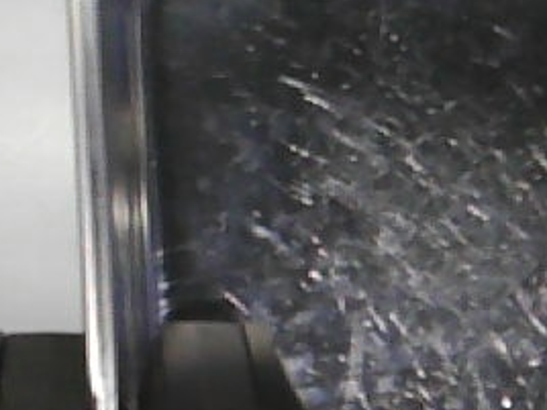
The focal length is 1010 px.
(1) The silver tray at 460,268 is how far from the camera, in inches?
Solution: The depth is 5.7 inches.
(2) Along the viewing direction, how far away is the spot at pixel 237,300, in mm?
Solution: I'd say 137 millimetres.
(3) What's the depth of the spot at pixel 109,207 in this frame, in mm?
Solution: It's 100 millimetres away.
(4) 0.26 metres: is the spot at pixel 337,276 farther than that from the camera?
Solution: No
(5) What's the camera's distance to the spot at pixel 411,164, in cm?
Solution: Approximately 14.4 centimetres.
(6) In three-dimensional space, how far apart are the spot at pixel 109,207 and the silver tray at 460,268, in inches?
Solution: Around 2.4 inches, point to point.
